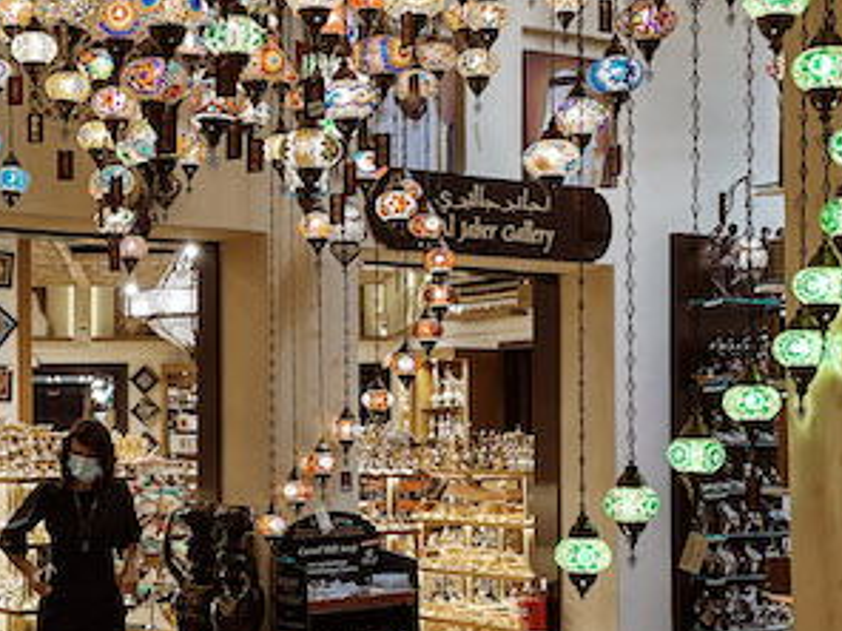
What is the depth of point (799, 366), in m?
4.355
